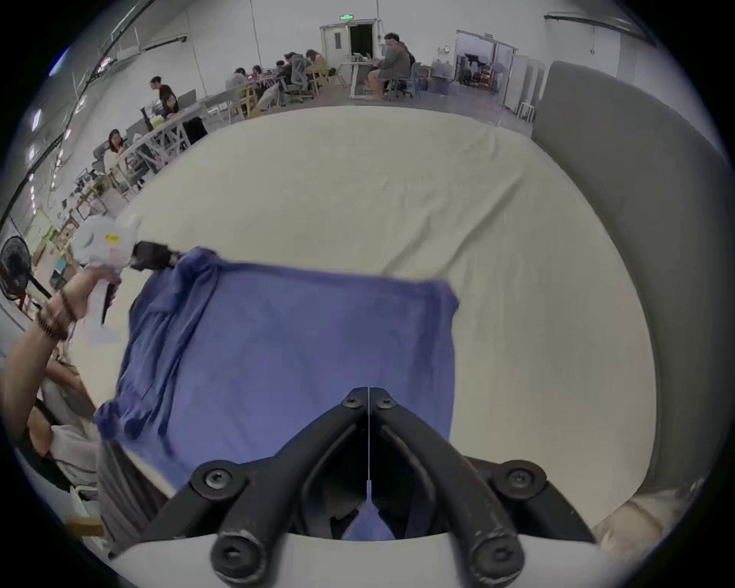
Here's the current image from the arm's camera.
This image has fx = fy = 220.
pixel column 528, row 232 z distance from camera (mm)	340
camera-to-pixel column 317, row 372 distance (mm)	224
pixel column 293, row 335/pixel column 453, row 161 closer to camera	pixel column 293, row 335
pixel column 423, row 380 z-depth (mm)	220
